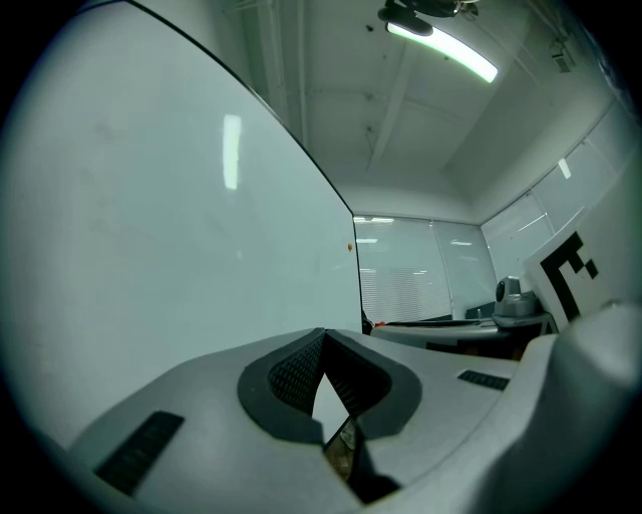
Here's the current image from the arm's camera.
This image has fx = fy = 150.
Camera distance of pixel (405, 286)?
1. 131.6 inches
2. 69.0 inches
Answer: 2
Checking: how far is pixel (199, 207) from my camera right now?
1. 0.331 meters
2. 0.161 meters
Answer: 2
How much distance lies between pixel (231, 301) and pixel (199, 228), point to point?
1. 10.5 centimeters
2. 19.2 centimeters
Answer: 1
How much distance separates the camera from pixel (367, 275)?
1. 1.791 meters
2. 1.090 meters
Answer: 1
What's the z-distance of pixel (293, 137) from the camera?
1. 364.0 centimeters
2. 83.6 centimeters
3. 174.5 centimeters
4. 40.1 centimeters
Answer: 4
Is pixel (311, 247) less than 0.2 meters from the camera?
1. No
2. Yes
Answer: 1
